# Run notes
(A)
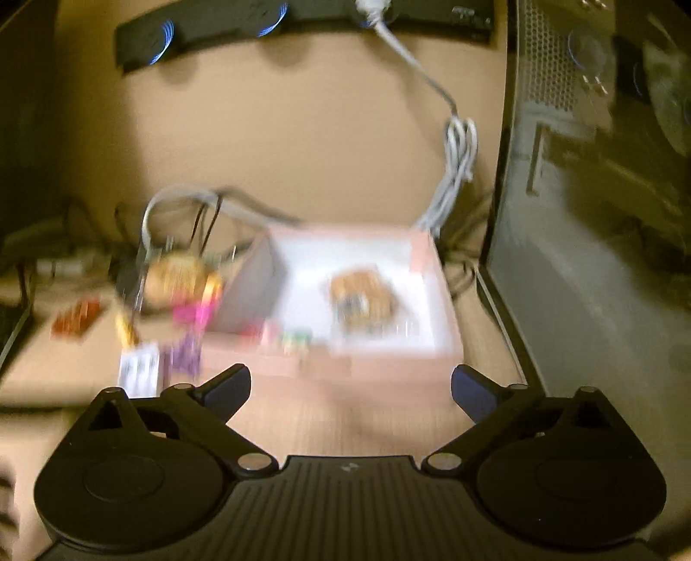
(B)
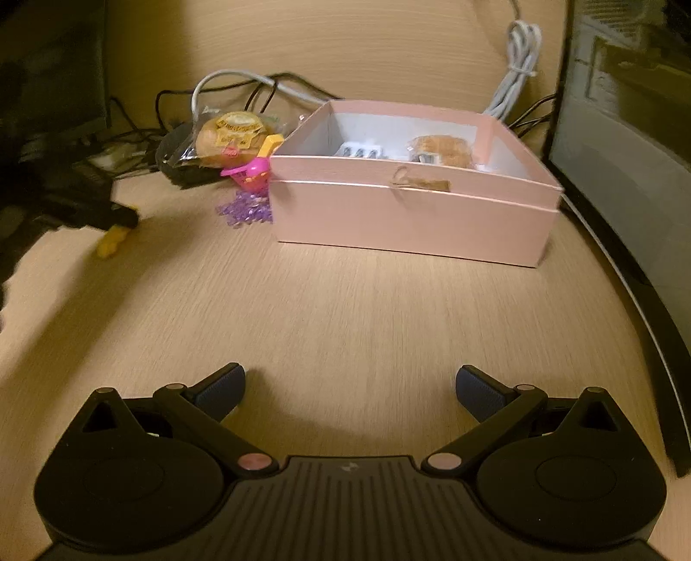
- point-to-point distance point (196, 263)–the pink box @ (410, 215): 157 millimeters
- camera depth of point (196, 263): 218 millimeters
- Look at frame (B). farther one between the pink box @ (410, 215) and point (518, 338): The pink box @ (410, 215)
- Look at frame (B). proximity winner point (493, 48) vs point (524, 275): Point (524, 275)
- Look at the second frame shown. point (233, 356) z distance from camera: 164 millimeters
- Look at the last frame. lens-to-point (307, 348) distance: 169 millimeters
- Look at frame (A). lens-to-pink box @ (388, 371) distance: 225 millimeters
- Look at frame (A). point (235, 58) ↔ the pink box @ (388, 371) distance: 398 millimeters
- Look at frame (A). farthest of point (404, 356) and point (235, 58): Point (235, 58)
